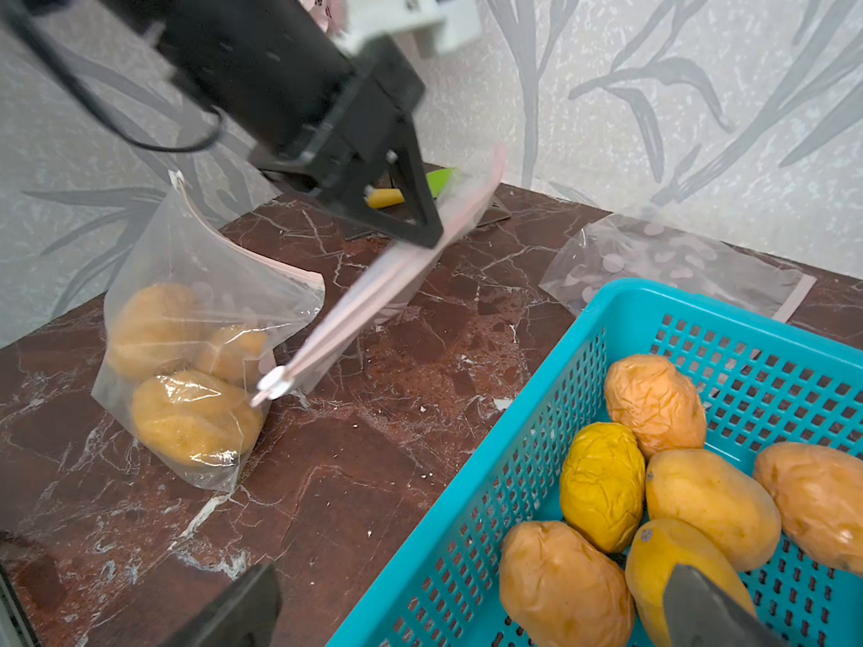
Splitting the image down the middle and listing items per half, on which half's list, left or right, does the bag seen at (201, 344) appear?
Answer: Left
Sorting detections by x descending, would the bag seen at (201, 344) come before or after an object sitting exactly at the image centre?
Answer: After
